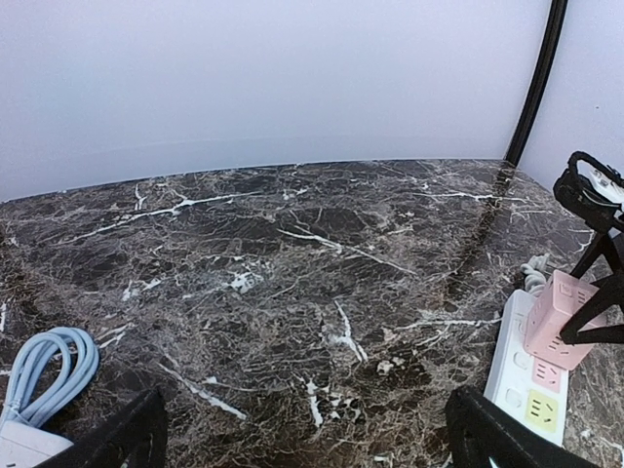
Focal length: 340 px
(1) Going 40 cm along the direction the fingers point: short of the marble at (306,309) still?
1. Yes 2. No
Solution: 2
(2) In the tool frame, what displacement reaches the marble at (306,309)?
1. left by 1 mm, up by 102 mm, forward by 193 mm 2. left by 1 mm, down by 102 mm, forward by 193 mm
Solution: 2
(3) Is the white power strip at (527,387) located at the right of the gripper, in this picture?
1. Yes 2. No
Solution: 1
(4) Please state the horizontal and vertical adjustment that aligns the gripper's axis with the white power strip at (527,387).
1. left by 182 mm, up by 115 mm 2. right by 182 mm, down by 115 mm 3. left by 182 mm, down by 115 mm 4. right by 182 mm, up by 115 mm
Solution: 2
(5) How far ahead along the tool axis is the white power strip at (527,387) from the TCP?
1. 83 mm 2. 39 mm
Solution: 1
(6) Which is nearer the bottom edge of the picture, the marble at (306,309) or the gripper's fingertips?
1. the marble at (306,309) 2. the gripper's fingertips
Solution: 2
